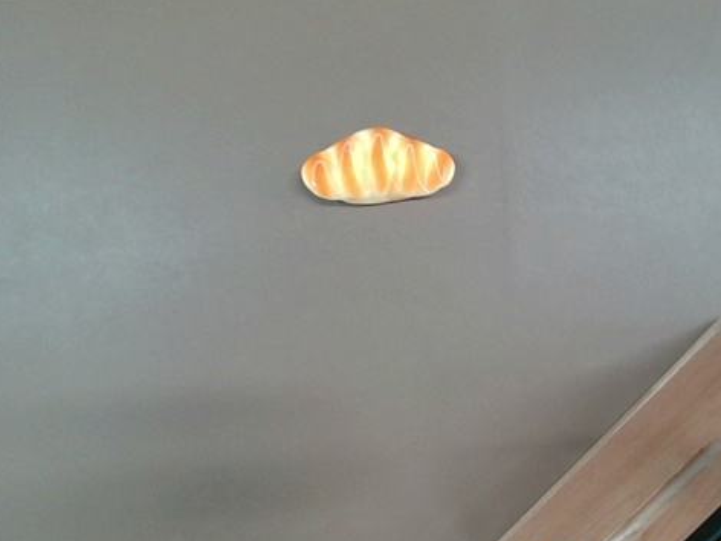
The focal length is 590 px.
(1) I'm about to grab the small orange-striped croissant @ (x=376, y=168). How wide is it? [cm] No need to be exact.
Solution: 6 cm
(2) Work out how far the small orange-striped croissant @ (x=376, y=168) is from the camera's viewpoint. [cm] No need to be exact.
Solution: 51 cm
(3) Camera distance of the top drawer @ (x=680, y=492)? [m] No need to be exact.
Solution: 0.41 m
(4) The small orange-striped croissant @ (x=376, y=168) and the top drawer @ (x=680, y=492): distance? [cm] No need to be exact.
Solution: 35 cm
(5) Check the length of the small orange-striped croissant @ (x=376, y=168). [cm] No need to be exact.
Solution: 13 cm
